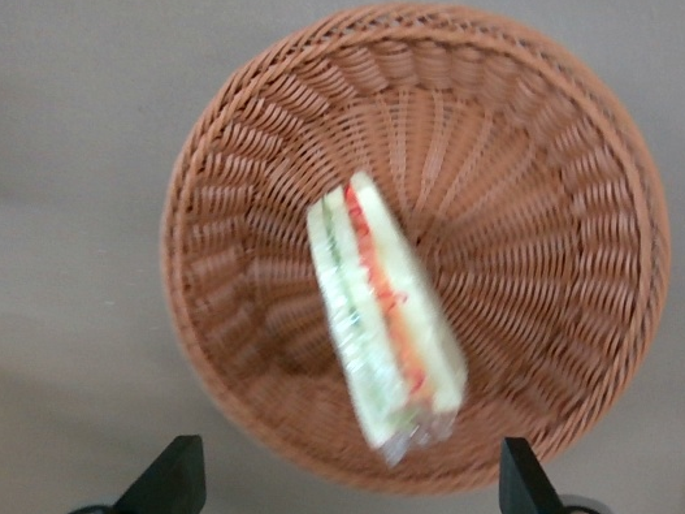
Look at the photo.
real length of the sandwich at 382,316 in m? 0.156 meters
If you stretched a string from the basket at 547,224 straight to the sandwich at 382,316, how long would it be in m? 0.133 meters
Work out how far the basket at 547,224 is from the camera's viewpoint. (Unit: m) 0.321 meters
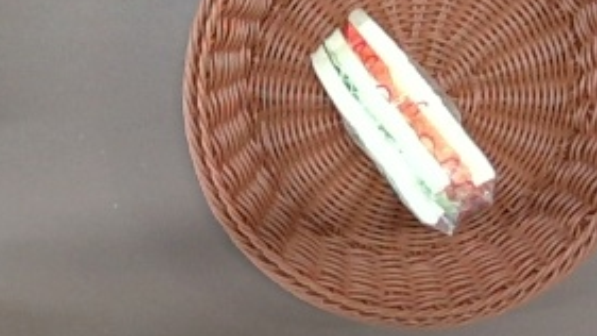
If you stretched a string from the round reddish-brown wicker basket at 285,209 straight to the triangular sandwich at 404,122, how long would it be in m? 0.124 meters
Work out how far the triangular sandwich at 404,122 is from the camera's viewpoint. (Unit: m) 0.474 meters
